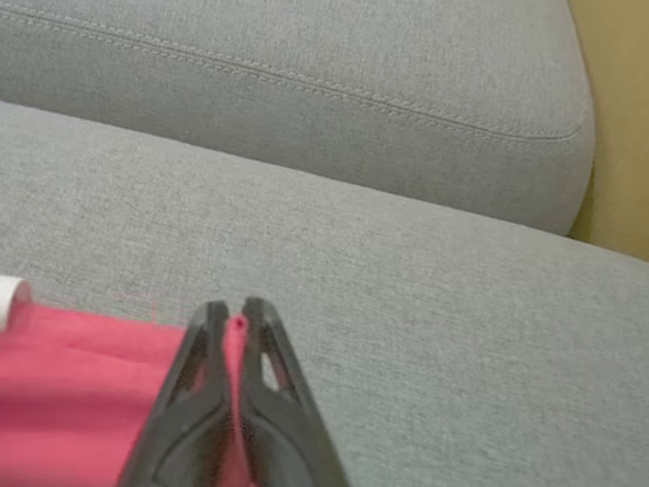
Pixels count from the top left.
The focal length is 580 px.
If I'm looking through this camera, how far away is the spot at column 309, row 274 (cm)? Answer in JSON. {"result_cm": 24.5}
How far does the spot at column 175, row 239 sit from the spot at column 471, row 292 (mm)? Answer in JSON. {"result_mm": 132}
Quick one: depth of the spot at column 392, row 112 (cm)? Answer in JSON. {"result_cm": 41.6}
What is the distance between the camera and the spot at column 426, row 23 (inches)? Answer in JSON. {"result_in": 17.7}
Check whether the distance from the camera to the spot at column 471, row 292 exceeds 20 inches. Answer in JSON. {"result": false}
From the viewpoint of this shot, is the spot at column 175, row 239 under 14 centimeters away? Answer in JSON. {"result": false}
